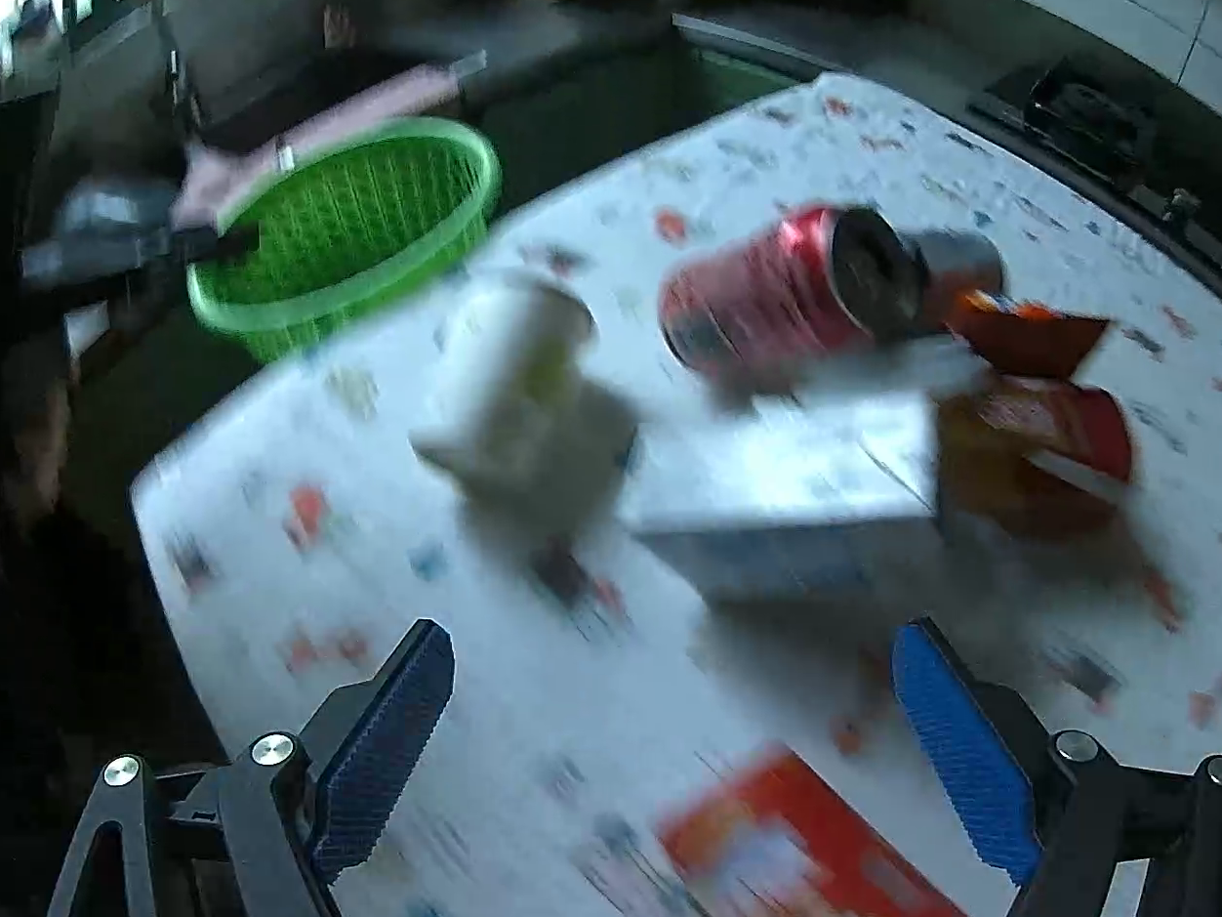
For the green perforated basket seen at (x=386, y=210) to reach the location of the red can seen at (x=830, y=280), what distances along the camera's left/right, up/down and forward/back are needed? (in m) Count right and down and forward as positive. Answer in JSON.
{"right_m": 0.334, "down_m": 0.182, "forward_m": -0.303}

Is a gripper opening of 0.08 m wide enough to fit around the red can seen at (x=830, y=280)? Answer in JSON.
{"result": true}

